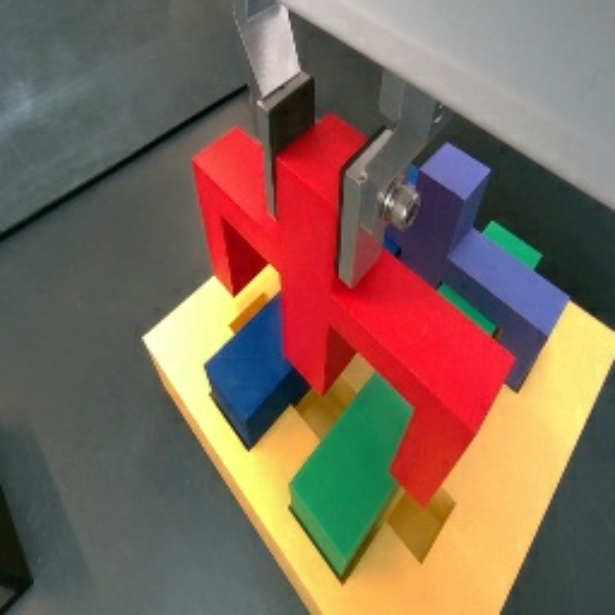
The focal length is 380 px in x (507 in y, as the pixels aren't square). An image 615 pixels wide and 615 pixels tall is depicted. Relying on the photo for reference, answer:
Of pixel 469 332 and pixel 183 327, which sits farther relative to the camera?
pixel 183 327

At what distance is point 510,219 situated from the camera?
0.325 meters

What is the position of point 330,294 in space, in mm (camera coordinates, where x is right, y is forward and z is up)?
(12, 152, 4)

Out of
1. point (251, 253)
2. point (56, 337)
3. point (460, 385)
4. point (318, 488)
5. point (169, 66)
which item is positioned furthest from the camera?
point (169, 66)

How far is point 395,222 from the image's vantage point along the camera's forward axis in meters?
0.117

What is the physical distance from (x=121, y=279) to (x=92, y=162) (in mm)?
135

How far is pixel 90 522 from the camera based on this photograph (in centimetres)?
25.1

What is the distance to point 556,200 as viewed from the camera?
0.327 m

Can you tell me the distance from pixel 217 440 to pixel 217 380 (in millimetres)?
31

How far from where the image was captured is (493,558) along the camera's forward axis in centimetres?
18.8

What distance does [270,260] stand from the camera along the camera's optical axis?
0.576ft

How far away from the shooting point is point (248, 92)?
19.90 inches

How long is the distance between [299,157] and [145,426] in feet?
0.707

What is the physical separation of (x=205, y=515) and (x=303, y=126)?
202 mm

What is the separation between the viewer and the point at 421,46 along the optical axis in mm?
70

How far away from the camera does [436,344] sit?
141 mm

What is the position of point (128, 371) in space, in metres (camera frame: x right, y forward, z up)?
(-0.141, 0.306, -0.039)

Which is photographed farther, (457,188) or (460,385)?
(457,188)

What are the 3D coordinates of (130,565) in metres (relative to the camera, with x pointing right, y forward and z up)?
(-0.109, 0.238, -0.125)

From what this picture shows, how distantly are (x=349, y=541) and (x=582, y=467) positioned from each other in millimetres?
201

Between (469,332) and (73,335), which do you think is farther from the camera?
(73,335)

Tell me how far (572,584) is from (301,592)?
0.169 meters

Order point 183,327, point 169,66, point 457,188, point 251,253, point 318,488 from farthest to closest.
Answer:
point 169,66, point 183,327, point 251,253, point 457,188, point 318,488
